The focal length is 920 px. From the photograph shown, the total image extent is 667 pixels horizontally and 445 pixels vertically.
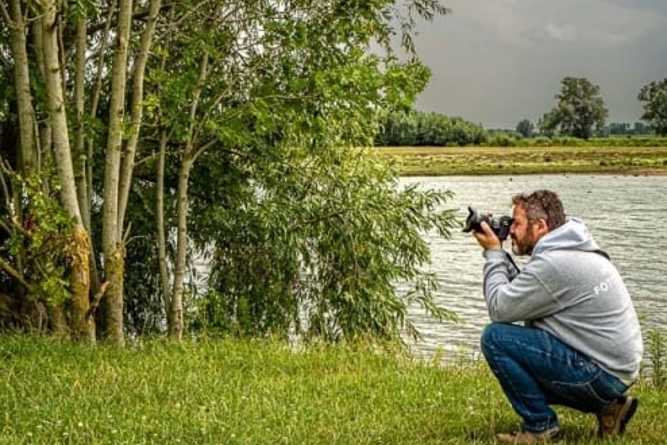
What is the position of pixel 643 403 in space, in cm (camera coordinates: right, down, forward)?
(242, 142, 730)

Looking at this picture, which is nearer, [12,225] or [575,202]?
[12,225]

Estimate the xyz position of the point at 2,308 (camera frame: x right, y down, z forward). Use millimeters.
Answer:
(-3962, 1023, 10969)

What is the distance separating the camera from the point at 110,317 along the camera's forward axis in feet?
33.1

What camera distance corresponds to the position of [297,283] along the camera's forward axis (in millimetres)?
12766

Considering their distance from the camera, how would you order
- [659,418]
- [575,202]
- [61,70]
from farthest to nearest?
[575,202]
[61,70]
[659,418]

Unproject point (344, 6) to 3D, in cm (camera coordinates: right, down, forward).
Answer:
(14, -271, 1139)

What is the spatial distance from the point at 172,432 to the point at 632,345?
2.91 m

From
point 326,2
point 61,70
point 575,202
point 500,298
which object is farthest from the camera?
point 575,202

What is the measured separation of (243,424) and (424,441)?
47.6 inches

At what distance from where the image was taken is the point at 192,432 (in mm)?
5942

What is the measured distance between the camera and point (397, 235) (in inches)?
506

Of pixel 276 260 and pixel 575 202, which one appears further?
pixel 575 202

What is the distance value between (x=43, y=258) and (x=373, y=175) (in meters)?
5.42

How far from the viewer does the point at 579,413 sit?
6904 mm

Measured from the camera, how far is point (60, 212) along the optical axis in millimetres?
9107

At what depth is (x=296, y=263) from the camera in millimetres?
12565

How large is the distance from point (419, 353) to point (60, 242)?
5.01 m

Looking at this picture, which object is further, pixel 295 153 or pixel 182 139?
pixel 295 153

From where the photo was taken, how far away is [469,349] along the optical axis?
534 inches

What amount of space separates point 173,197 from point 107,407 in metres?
6.57

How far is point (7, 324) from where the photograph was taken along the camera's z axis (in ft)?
35.8

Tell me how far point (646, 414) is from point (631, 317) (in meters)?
1.51
